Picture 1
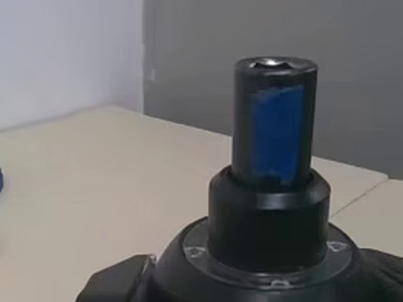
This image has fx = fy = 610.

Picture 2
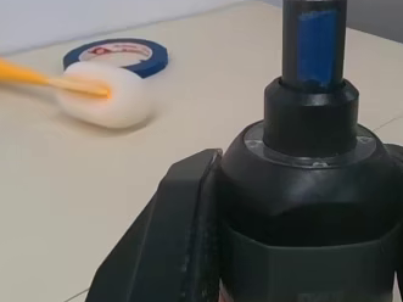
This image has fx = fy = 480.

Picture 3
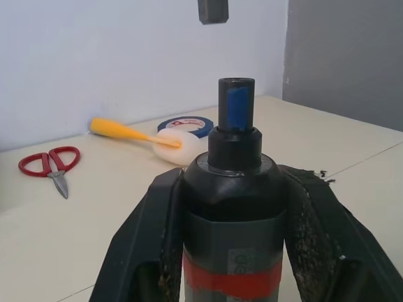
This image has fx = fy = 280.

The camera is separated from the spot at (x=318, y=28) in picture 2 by 71 mm.
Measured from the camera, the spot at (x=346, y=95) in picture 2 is 75 mm away.
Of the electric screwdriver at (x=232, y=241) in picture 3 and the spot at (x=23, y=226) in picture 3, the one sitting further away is the spot at (x=23, y=226) in picture 3.
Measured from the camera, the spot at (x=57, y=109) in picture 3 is 542 mm away.
